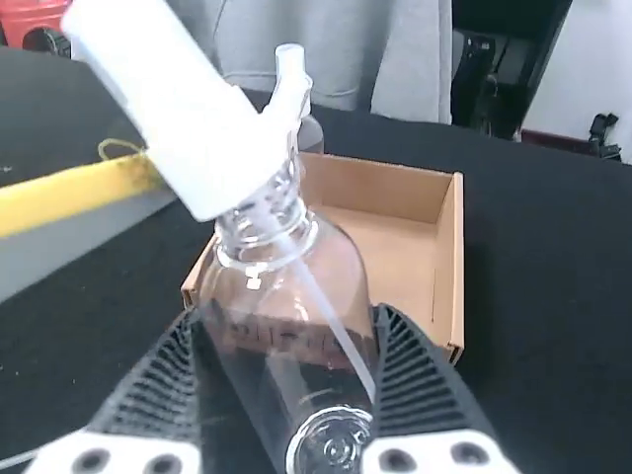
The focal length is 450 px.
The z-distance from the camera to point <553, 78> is 1105 mm.
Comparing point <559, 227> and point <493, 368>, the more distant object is point <559, 227>.
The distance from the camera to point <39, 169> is 403 mm.
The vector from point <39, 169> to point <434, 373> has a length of 417 mm.
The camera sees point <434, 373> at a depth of 96 mm.
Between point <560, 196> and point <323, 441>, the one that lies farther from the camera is point <560, 196>.
